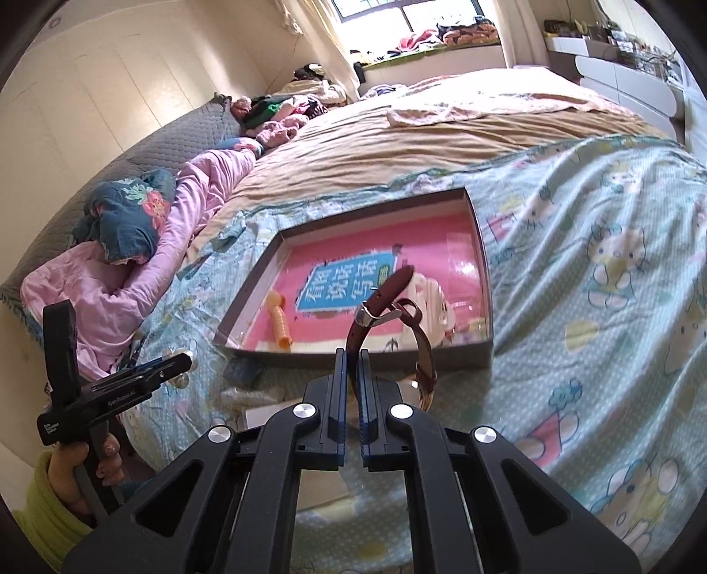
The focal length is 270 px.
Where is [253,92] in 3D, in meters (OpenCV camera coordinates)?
(-1.006, -2.040, 2.113)

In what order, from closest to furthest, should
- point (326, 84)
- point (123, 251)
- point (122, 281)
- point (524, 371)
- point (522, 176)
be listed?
point (524, 371)
point (522, 176)
point (123, 251)
point (122, 281)
point (326, 84)

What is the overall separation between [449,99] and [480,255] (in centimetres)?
85.5

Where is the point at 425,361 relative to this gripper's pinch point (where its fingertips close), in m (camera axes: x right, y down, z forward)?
(0.038, 0.001, 0.007)

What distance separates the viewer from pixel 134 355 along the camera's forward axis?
476mm

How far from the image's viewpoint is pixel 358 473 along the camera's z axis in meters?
0.173

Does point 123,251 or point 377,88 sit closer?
point 123,251

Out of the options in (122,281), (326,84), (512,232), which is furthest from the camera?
(326,84)

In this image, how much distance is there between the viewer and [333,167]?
26.52 inches

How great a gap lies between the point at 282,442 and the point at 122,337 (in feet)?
2.132

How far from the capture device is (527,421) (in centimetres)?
14.3

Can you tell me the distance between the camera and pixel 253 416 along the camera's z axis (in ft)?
0.732

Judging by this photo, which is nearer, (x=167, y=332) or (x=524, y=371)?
(x=524, y=371)

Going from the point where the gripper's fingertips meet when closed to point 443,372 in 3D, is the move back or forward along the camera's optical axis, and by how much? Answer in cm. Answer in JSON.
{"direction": "forward", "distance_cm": 7.8}

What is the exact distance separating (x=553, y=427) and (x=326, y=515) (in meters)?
0.175

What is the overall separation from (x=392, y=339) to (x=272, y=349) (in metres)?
0.144

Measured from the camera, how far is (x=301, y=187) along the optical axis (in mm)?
658

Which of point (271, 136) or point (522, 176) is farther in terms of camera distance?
point (271, 136)

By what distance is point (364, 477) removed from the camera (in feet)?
0.557

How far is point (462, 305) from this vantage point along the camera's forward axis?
239mm

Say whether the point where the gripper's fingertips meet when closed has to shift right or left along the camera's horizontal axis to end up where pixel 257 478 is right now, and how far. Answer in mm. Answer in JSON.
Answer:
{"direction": "left", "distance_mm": 23}

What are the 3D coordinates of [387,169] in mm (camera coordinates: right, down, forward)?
(77, -255, 526)

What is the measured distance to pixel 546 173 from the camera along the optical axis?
29.0 centimetres

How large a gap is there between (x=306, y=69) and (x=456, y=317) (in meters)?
2.904

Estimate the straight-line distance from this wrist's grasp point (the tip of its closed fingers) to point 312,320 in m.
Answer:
0.186

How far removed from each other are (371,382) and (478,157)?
47.5cm

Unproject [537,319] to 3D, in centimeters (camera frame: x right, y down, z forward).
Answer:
(16.3, 2.5, 19.6)
